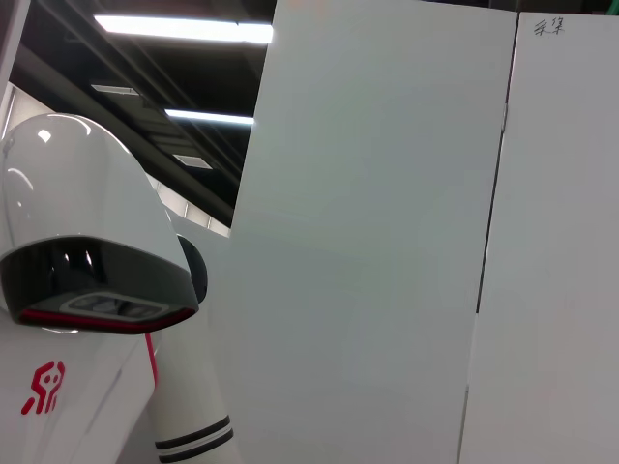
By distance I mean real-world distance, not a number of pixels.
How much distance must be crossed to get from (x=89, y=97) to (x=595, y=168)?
4226mm

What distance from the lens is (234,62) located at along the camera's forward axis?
13.010 ft

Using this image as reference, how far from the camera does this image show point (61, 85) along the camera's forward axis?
13.611ft

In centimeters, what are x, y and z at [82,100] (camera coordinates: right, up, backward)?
(-170.7, 97.8, -432.6)

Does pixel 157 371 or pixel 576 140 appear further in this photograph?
pixel 576 140

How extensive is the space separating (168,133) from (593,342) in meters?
4.541

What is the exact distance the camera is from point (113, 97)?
4447 millimetres

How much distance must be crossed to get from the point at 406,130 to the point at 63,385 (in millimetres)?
667

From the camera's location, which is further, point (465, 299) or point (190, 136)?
point (190, 136)

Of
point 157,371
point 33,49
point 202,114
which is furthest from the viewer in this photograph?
point 202,114

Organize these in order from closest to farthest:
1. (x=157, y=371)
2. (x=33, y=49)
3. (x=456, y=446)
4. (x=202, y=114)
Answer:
1. (x=157, y=371)
2. (x=456, y=446)
3. (x=33, y=49)
4. (x=202, y=114)

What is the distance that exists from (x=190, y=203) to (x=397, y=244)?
16.601 ft

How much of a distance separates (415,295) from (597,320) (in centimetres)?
24.1

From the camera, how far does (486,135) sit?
0.871m

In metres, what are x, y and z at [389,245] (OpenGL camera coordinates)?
(0.108, -0.017, -0.858)

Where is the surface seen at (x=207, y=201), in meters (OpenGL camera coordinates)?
(-1.085, 0.319, -5.856)

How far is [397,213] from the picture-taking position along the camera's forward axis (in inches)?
34.10

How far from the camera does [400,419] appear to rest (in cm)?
80.8

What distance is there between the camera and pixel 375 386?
0.822 m

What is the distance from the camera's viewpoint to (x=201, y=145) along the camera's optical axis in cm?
509.1

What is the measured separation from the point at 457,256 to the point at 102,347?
1.900 ft

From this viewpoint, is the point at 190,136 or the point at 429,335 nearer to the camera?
the point at 429,335

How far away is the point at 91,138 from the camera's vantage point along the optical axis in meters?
0.330
